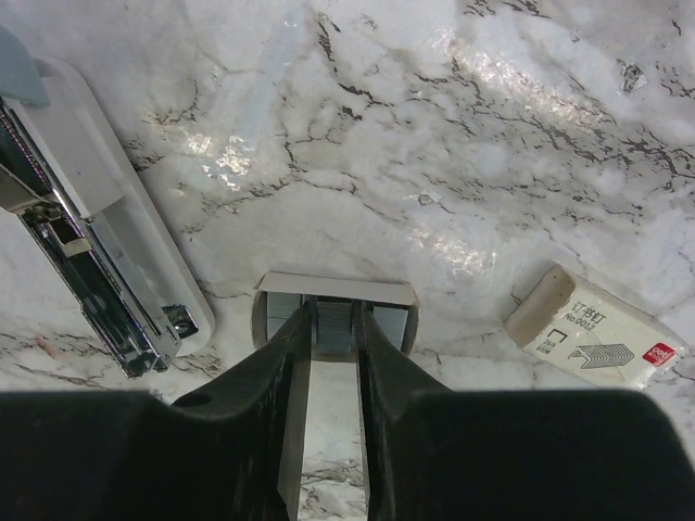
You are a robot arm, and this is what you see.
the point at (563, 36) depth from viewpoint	0.121 m
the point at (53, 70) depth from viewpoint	0.121 m
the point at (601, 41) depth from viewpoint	0.121 m
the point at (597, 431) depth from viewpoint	0.032 m
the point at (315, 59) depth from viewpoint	0.124 m
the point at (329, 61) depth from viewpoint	0.124 m
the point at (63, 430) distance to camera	0.032 m
